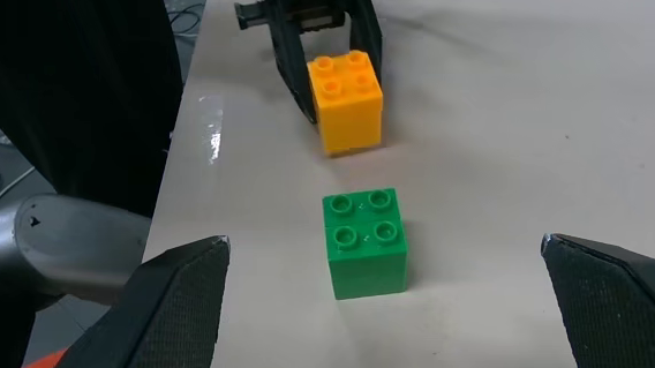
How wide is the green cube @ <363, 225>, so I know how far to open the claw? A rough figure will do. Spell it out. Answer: Three centimetres.
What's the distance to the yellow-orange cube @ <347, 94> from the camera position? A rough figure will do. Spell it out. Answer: Twenty-one centimetres.
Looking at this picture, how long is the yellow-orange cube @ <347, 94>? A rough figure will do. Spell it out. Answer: Five centimetres.
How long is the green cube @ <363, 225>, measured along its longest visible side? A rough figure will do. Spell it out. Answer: Four centimetres.
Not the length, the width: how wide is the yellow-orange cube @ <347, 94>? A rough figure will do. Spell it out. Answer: Three centimetres.
